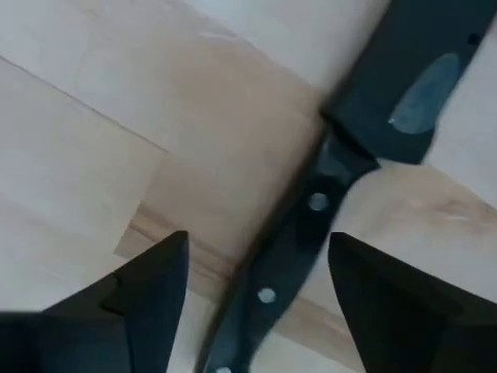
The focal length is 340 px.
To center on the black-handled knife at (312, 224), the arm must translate right.
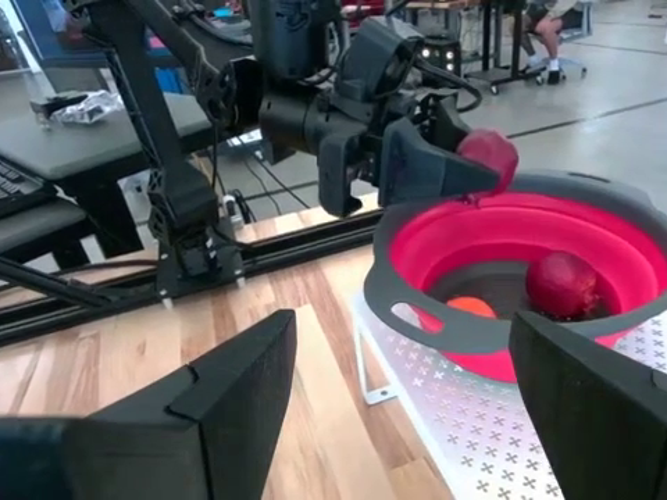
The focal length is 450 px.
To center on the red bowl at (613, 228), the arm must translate right.
